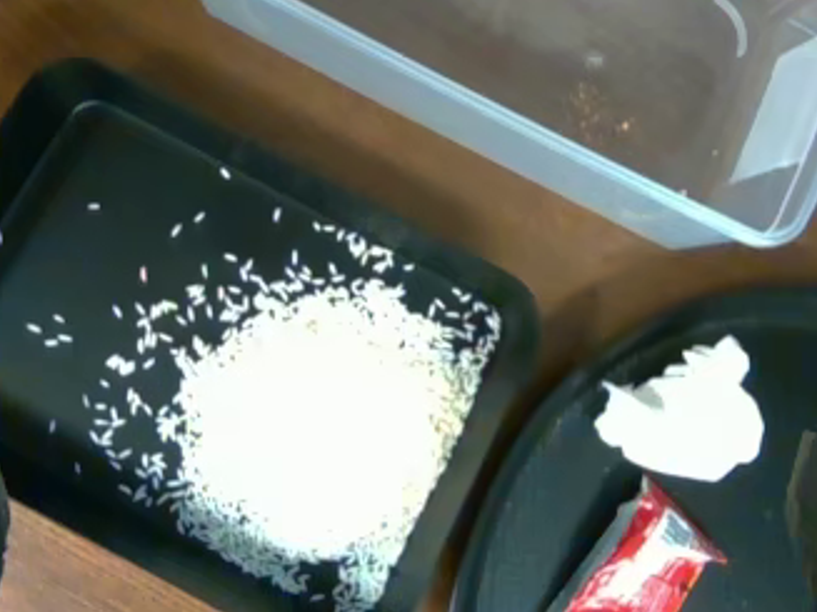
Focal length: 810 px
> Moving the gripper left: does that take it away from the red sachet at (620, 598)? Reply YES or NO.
YES
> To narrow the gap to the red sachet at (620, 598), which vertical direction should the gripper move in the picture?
Down
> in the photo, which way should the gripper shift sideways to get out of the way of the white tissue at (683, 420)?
Left
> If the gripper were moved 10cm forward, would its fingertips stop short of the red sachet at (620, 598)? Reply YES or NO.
YES
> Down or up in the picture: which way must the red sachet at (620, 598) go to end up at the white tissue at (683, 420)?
Up
